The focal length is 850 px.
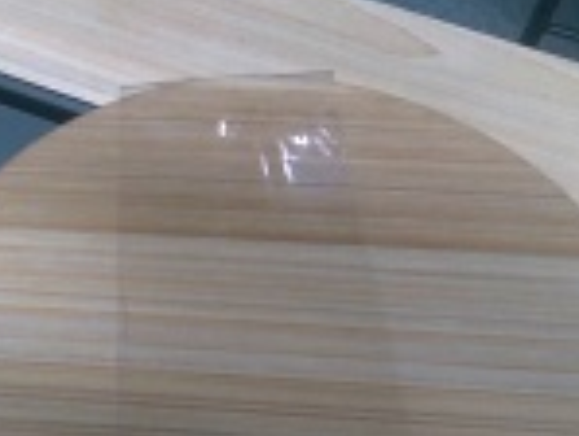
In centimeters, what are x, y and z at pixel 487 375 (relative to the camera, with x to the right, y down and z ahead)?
(1.5, 1.3, 6.8)

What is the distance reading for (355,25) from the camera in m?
0.363

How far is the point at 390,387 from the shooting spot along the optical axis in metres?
0.067

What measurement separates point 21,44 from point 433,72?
0.163 metres

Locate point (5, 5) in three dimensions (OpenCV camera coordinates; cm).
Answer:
(-11.4, -8.5, 33.6)

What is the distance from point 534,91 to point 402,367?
1.010 feet

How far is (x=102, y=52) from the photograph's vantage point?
0.328m

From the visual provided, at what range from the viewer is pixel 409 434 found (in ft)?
0.212

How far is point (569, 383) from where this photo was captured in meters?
0.069

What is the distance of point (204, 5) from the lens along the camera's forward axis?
354 millimetres

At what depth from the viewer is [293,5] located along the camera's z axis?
36.3 cm

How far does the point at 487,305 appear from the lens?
72 mm
